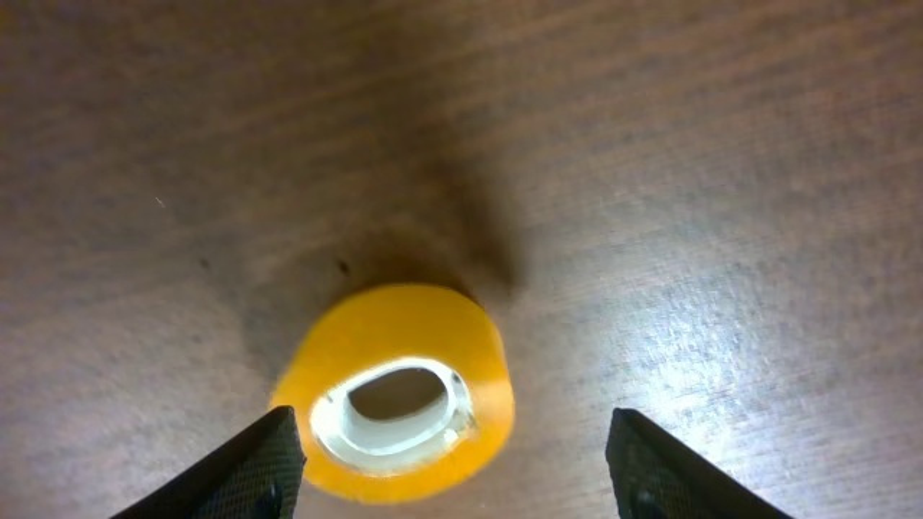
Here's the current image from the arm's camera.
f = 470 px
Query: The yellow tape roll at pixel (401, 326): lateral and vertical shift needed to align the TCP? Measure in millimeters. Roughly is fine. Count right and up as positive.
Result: [-12, 14]
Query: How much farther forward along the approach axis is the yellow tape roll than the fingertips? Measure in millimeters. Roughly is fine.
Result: 17
